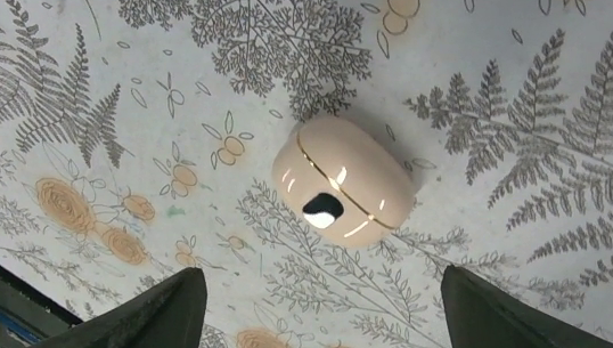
Which is nearer to the camera, would you say: the point at <336, 340> or the point at <269, 183>?
the point at <269, 183>
Where along the depth axis is the point at <55, 257>, counting from the camera?
around 33 cm
Would the point at <473, 334> be more than 20 cm from the camera in this shot?
no
Tell me the distance from the viewpoint to the point at <23, 301>.
around 39 cm
